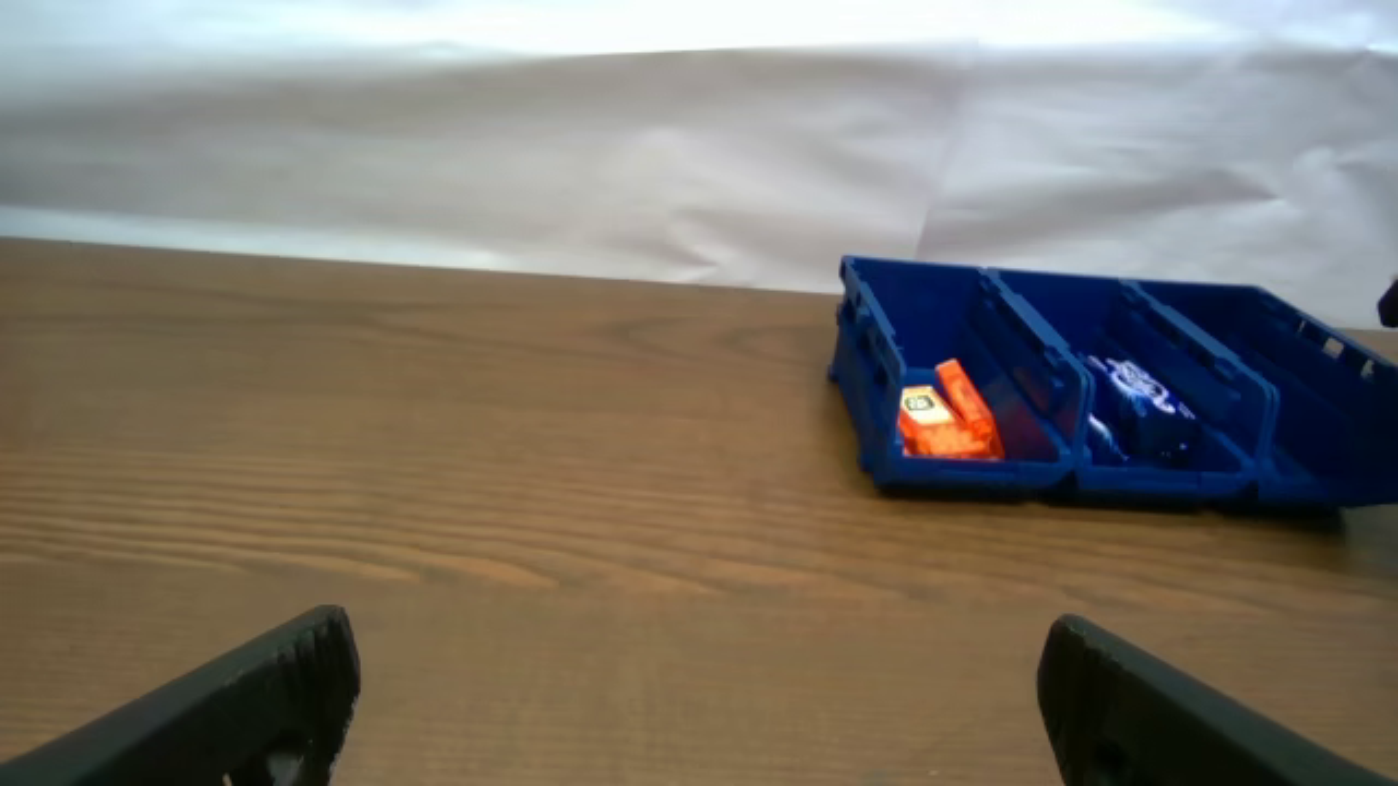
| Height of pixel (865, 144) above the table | 13.1 cm |
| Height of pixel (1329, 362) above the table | 6.8 cm |
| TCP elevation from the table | 16.8 cm |
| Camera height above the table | 25.0 cm |
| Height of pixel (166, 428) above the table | 0.0 cm |
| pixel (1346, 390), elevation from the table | 5.9 cm |
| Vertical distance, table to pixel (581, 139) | 11.7 cm |
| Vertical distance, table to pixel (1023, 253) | 5.2 cm |
